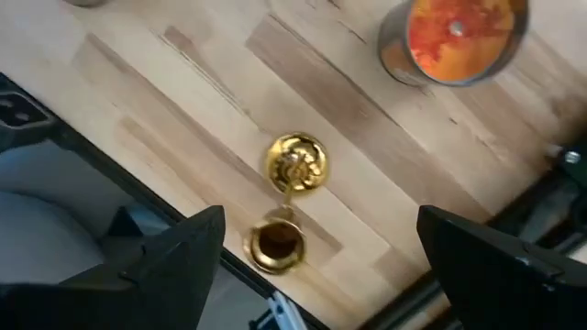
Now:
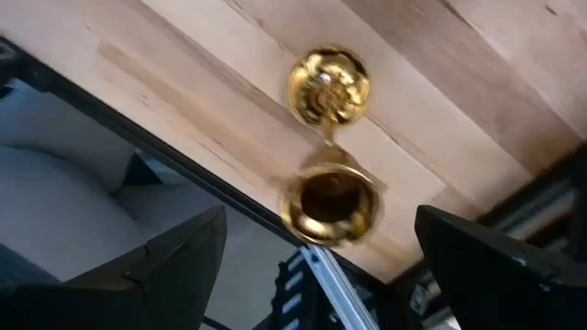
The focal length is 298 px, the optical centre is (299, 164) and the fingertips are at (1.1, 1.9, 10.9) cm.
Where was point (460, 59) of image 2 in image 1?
[396, 149]
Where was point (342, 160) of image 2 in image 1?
[288, 218]
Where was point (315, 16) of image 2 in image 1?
[288, 112]
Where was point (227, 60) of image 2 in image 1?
[219, 136]
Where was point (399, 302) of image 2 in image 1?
out of view
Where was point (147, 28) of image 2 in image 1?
[160, 109]
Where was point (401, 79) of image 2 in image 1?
[352, 161]
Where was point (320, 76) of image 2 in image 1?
[290, 155]
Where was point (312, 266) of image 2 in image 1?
[276, 316]
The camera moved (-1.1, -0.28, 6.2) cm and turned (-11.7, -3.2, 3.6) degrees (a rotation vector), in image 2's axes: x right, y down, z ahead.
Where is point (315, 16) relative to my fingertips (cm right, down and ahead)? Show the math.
Same point in image 1: (288, 112)
Lens distortion: small
Corrected for the turn = (288, 112) rotated by (11.7, 3.2, -3.6) degrees = (299, 46)
Disparity in y = 46 - 16 = 30 px
Pixels from centre = 46 - 164 = -118 px
Depth = (focal length * move down - pixels from centre * move ahead) / disparity = (298 * (-0.28) - (-118) * 6.2) / 30 = (-83.44 - (-731.6)) / 30 = 648.16 / 30 = 21.6 cm
Right of the camera = (x - centre x) * depth / focal length = (315 - 299) * 21.6 / 298 = 1.2 cm
Down from the camera = (y - centre y) * depth / focal length = (16 - 164) * 21.6 / 298 = -10.7 cm
From the fingertips = (right, down, depth) - fingertips = (1.2, -10.7, 21.6) - (1.1, 1.9, 10.9) = (0.1, -12.6, 10.7) cm
If I closed now, would that point be between the fingertips? no
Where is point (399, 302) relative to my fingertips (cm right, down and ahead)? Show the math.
Same point in image 1: out of view, so can't triangulate
Depth: about 31.1 cm
Right of the camera = (x - centre x) * depth / focal length = (399 - 299) * 31.1 / 298 = 10.4 cm
Down from the camera = (y - centre y) * depth / focal length = (302 - 164) * 31.1 / 298 = 14.4 cm
From the fingertips = (right, down, depth) - fingertips = (10.4, 14.4, 31.1) - (1.1, 1.9, 10.9) = (9.3, 12.5, 20.2) cm
If I closed now, would that point be between the fingertips? no
